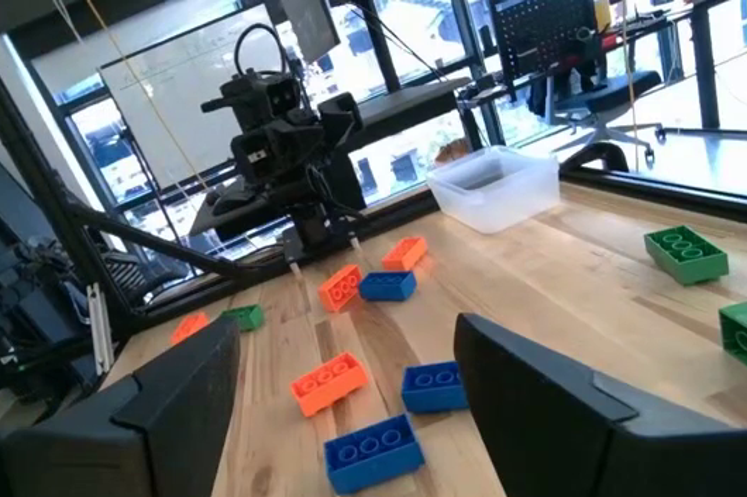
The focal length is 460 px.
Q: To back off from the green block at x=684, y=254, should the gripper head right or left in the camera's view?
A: left
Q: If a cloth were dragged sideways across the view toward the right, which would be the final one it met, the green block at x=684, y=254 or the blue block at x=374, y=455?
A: the green block
